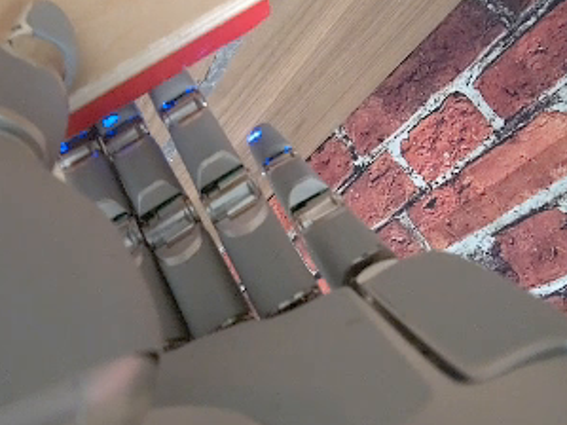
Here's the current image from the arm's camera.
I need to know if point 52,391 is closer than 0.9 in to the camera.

no

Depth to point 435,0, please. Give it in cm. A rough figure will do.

about 44 cm

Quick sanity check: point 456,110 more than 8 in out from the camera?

yes

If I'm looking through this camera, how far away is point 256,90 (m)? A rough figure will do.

about 0.38 m

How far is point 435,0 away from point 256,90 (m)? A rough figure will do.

about 0.19 m

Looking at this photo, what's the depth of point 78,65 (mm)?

about 119 mm

